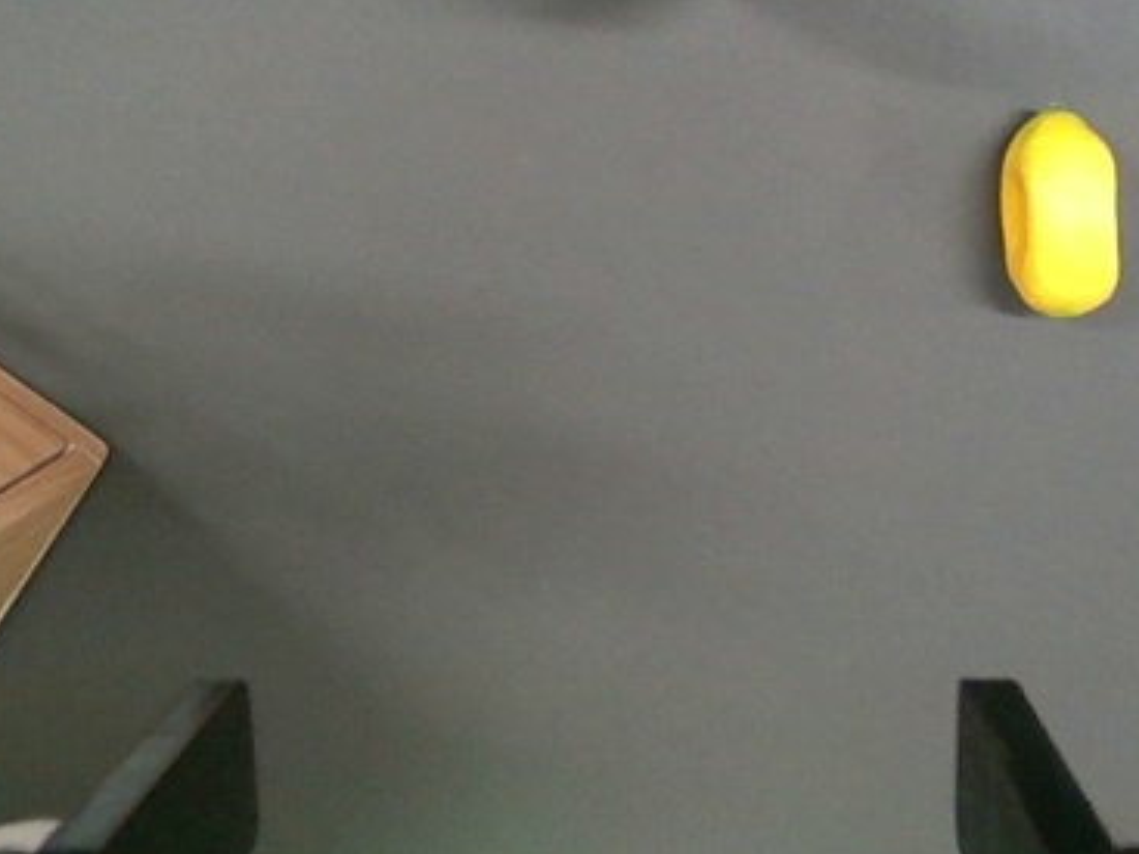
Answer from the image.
Q: What does the lemon measure across? (Unit: inches) Format: JSON
A: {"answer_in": 1.7}
Q: Let me know the depth of the lemon. (Unit: inches) Format: JSON
A: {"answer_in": 18.5}
Q: Roughly how long would you say the lemon is? (Unit: inches) Format: JSON
A: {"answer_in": 3.2}
